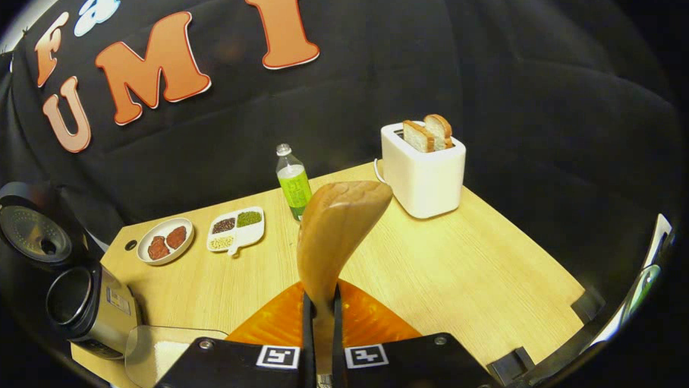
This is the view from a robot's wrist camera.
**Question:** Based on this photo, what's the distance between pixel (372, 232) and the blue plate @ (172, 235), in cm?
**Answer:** I can't answer that: there isn't a blue plate in the photo.

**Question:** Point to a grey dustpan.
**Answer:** The camera can't see the grey dustpan from here.

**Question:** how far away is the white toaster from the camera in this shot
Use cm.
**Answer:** 42.2 cm

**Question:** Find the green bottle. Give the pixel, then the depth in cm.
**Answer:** (293, 182), 49.7 cm

